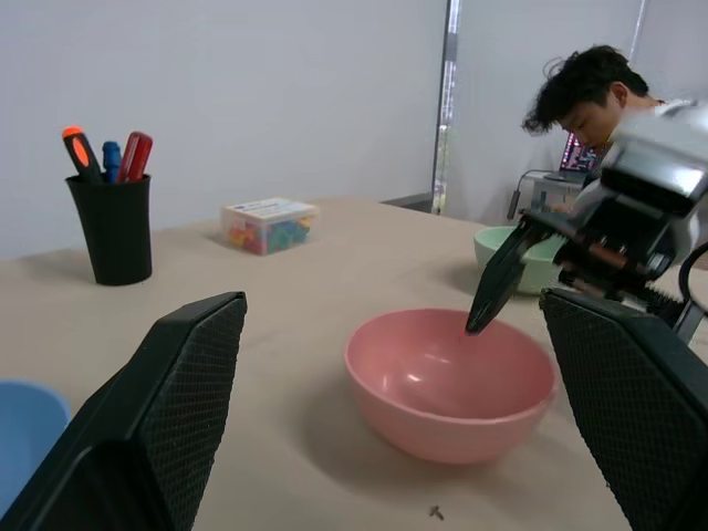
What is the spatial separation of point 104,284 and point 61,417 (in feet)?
1.110

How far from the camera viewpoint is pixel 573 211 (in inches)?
9.36

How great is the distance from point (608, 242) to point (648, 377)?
17.7 cm

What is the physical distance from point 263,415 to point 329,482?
0.250ft

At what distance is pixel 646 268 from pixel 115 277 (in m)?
0.521

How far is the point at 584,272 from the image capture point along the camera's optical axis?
24.1 cm

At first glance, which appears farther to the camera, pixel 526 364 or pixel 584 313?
pixel 526 364

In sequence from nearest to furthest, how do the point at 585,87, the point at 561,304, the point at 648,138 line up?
the point at 561,304
the point at 648,138
the point at 585,87

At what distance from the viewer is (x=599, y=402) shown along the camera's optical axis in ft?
0.260

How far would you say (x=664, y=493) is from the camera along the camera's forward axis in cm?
6.3

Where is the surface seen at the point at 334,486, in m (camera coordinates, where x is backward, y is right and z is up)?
(-0.251, -0.012, -0.124)

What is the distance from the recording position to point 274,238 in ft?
2.091

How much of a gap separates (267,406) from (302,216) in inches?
15.48

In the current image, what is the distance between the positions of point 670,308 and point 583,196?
7.1 centimetres

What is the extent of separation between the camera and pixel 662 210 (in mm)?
209

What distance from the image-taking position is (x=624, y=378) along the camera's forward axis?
72 millimetres

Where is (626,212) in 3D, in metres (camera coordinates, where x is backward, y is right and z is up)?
(-0.217, 0.135, 0.029)

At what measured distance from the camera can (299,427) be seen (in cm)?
29.6

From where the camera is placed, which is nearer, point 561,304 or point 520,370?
point 561,304

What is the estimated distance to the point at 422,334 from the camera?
13.17 inches

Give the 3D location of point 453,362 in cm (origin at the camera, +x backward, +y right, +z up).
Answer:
(-32.4, 7.2, -6.8)

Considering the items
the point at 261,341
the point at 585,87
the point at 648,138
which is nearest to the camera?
the point at 648,138
